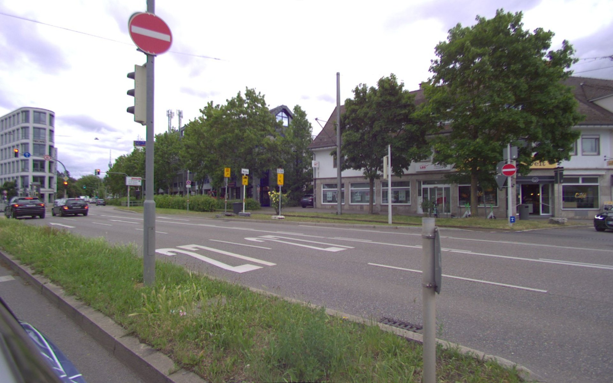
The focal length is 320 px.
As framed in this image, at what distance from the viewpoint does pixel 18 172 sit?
7007cm

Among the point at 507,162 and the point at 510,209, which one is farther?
the point at 510,209

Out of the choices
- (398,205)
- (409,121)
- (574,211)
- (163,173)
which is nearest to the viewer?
(409,121)

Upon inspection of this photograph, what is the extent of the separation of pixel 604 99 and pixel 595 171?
634cm

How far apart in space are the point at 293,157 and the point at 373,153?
70.6 feet

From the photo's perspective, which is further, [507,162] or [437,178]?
[437,178]

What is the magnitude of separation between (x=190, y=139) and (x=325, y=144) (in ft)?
68.2

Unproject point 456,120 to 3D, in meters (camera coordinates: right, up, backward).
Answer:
(10.65, 4.65, -21.87)

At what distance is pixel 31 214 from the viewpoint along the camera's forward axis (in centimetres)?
2220

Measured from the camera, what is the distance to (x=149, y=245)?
391 inches

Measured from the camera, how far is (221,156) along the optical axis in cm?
4371

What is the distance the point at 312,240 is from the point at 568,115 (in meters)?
14.8

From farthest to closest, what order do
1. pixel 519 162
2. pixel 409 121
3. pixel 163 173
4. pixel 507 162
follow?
1. pixel 163 173
2. pixel 409 121
3. pixel 507 162
4. pixel 519 162

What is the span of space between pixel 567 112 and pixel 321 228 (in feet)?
47.3

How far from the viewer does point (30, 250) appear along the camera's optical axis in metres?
7.38

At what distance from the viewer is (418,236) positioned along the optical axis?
39.0 ft

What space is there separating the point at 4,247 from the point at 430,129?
885 inches

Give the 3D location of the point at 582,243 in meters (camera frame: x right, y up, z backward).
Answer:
(9.29, -1.70, -10.53)

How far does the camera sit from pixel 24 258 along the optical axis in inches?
263

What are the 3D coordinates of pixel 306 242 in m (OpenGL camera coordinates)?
(0.15, -1.64, -10.38)

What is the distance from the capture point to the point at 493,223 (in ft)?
53.9

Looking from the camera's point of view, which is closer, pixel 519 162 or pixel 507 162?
pixel 519 162

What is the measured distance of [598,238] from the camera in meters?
11.8
